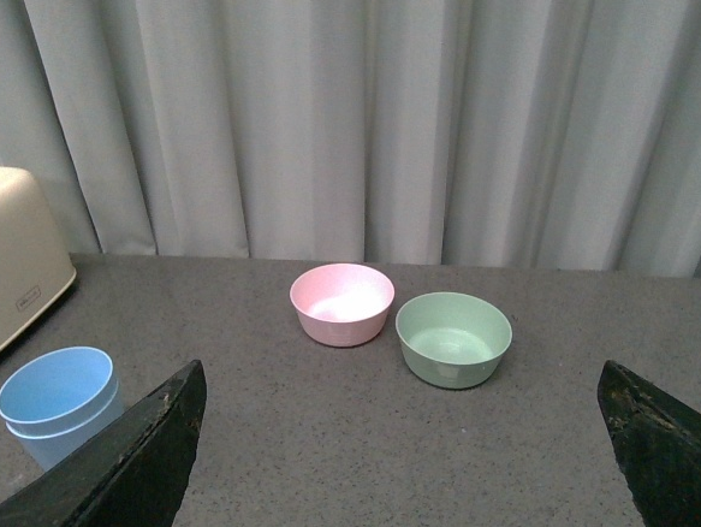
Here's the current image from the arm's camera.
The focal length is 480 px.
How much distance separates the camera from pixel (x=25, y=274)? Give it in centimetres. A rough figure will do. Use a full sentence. The estimated depth of pixel (x=25, y=274) from the camera is 55cm.
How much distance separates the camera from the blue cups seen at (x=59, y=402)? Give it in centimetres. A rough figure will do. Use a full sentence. The estimated depth of the blue cups seen at (x=59, y=402) from the camera is 38cm.
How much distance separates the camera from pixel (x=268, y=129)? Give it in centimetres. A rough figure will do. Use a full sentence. The estimated depth of pixel (x=268, y=129) from the camera is 62cm.
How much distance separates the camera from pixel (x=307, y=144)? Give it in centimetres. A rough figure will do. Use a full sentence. The estimated depth of pixel (x=307, y=144) from the camera is 62cm.
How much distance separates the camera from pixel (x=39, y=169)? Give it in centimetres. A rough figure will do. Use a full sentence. The estimated depth of pixel (x=39, y=169) from the camera is 64cm.
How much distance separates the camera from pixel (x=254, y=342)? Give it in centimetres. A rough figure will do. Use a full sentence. The estimated depth of pixel (x=254, y=342) from the camera is 55cm.
